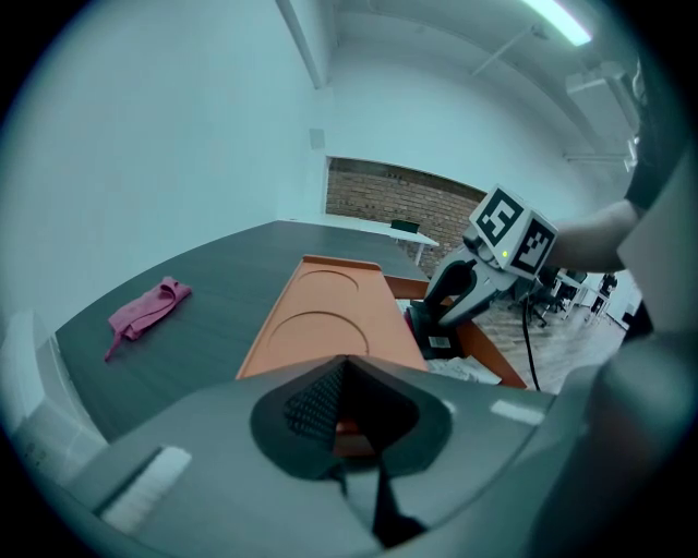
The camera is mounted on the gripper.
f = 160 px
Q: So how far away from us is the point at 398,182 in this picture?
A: Depth: 1.631 m.
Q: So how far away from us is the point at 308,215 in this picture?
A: Depth: 1.452 m.
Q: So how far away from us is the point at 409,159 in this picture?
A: Depth: 1.413 m.
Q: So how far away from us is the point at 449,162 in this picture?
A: Depth: 1.371 m.
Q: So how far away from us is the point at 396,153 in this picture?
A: Depth: 1.396 m.
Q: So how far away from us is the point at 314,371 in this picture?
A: Depth: 0.078 m.
